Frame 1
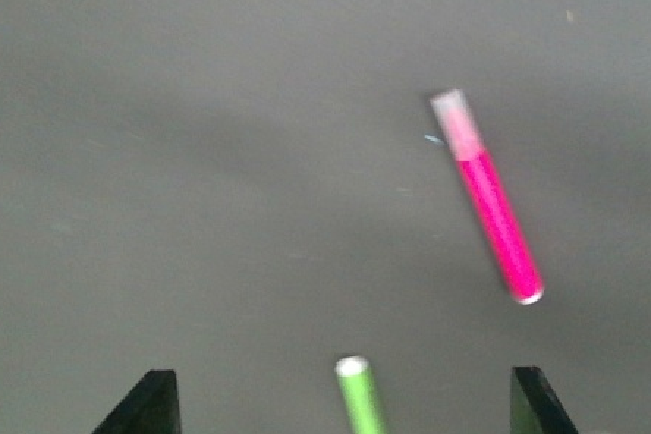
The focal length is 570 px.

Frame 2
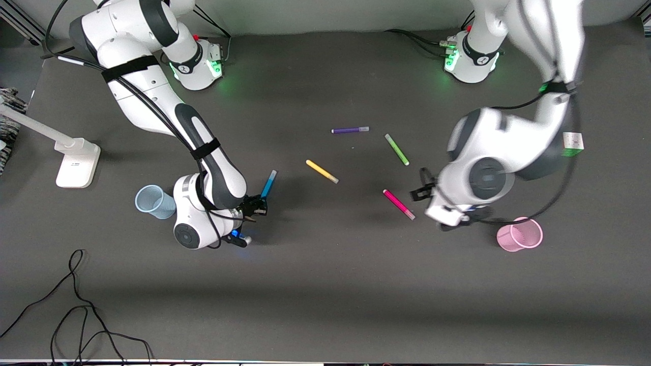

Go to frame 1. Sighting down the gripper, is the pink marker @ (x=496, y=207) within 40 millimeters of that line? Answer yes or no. no
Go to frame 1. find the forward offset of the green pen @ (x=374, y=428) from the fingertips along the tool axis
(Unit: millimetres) 214 millimeters
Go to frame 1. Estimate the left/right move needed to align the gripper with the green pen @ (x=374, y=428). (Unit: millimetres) 4 millimeters right
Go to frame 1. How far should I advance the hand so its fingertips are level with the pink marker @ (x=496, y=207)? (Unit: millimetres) 155 millimeters
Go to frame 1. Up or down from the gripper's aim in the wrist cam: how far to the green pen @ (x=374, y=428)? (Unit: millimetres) 120 millimeters down
